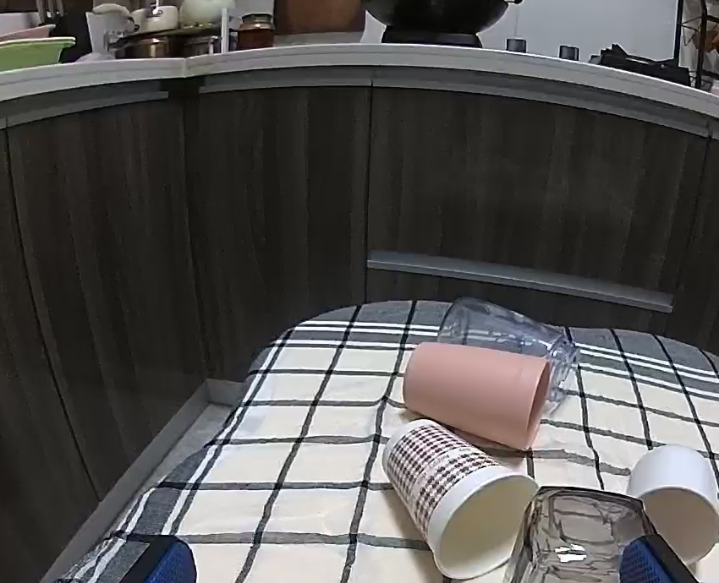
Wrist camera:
Checking: how far is the pink cup near <478, 390> from my camera right now? around 36.9 cm
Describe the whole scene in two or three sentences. A surface covered with a cream and dark checked cloth holds a mix of pink, white, patterned and clear cups, several of them lying on their sides. Behind it are dark cabinets under a pale countertop with cookware and other kitchen items on it. Parts of a gripper with blue pads show at the bottom edge.
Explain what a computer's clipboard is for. It temporarily holds copied or cut data so it can be pasted elsewhere.
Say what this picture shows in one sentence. Several cups lie on a checked cloth in a kitchen with dark wood-look cabinets.
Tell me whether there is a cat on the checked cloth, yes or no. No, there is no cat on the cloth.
What's the depth to the spot at <362, 500>? around 32.9 cm
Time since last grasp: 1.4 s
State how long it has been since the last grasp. It has been 1.4 s since the last grasp.
